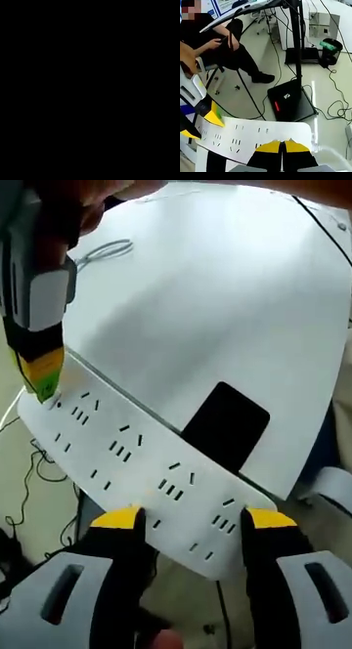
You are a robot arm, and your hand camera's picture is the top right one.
**Question:** Determine whether the bracket @ column 215, row 163 or the black box @ column 290, row 103 is closer to the camera.
A) the bracket
B) the black box
**Answer:** A

**Question:** Camera-to-strip @ column 249, row 134 range?
A) 87 mm
B) 140 mm
**Answer:** B

**Question:** I want the one farther from the camera, the spot at pixel column 213, row 75 or the spot at pixel column 240, row 118.
A) the spot at pixel column 213, row 75
B) the spot at pixel column 240, row 118
**Answer:** A

**Question:** Estimate the camera's range to the spot at pixel column 264, row 64.
A) 2305 mm
B) 1442 mm
C) 3686 mm
D) 902 mm
**Answer:** B

**Question:** Note to self: check how much farther the spot at pixel column 342, row 56 is from the camera than the spot at pixel column 333, row 43.
A) 621 mm
B) 330 mm
C) 176 mm
**Answer:** C

